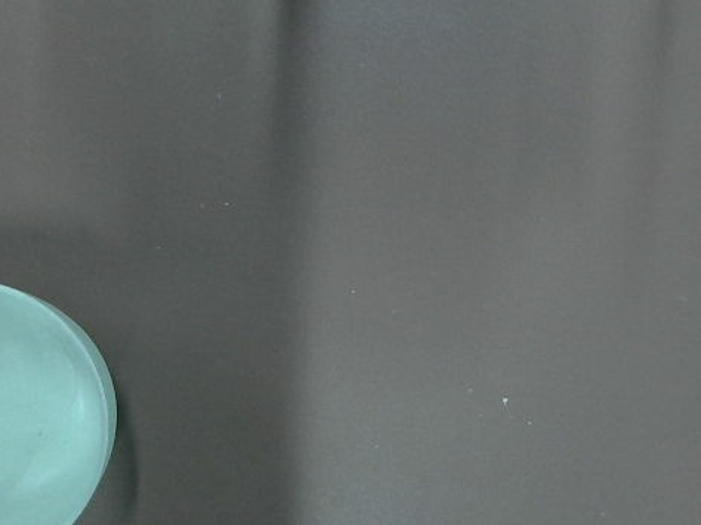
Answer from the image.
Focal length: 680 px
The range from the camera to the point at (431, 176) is 36 centimetres.
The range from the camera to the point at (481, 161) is 36 centimetres.
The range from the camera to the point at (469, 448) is 36 centimetres.
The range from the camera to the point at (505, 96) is 36 centimetres.
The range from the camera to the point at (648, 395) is 36 centimetres.
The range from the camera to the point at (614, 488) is 36 centimetres.
